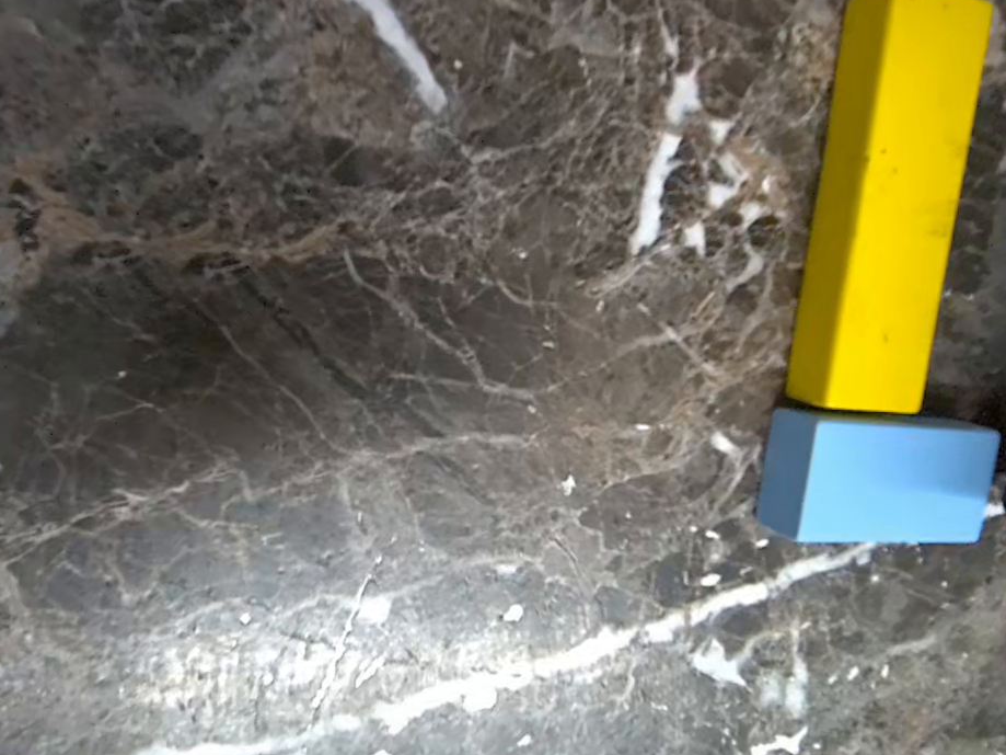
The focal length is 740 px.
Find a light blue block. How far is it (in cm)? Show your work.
Position in the image: (858, 478)
Endpoints: (874, 542), (882, 416)
Size in pixels = sqrt((882 - 874)**2 + (542 - 416)**2) = 126 px
Actual size ~ 2.9 cm
Depth = focal length * actual size / size in pixels = 740 * 2.9 / 126 = 17.0 cm
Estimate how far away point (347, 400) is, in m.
0.153
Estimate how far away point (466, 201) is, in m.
0.153
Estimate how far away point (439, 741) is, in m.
0.172
